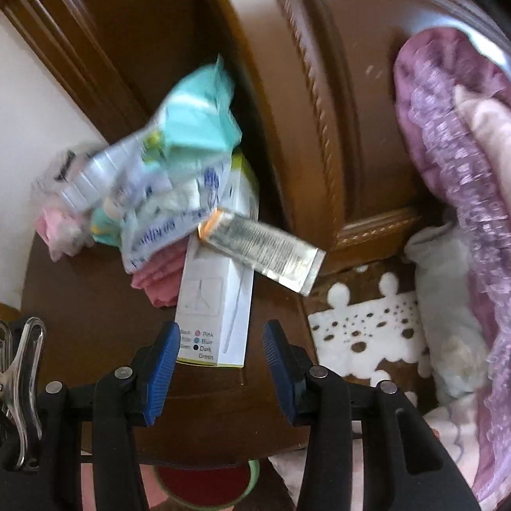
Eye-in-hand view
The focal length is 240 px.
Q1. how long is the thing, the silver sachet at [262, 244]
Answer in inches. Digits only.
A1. 3.8

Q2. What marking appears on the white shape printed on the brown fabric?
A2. Small dark spots

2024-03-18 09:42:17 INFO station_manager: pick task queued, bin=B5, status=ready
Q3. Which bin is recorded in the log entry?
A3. Bin B5

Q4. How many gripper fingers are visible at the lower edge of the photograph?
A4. Two gripper fingers are visible.

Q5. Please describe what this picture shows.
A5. The picture shows a gripper held above a dark brown wooden surface on which crumpled plastic packets, a white carton and a silver tube-like packet are lying, with lacy purple fabric to the right.

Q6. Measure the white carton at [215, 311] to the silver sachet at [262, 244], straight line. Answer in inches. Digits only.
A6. 2.4

